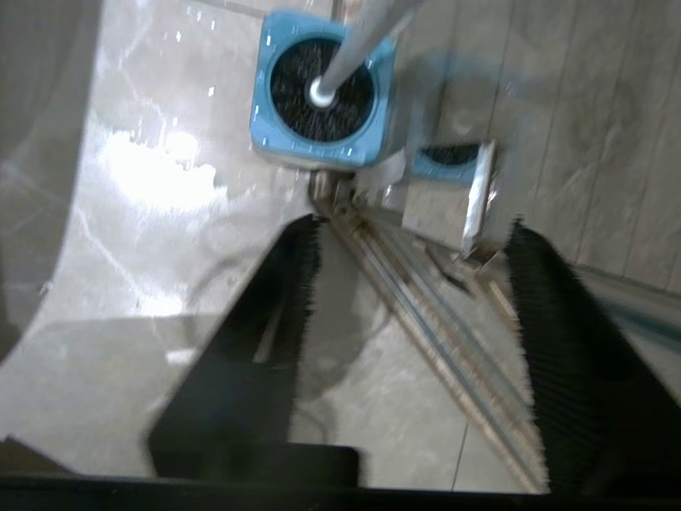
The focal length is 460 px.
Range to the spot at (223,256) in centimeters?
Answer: 52.1
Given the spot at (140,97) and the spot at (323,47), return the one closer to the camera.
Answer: spot at (323,47)
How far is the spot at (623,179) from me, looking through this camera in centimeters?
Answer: 58.0
